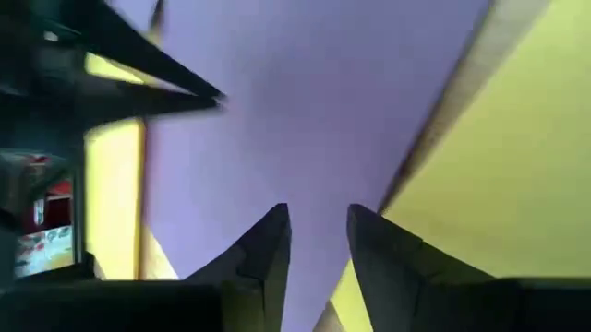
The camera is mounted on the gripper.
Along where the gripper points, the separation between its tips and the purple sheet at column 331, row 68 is 4 cm.
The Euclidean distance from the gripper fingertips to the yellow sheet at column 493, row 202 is 5 cm.
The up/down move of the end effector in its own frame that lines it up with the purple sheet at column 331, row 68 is 5 cm up.
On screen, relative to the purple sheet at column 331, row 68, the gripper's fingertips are lower.
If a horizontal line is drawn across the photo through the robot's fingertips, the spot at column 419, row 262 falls below it.
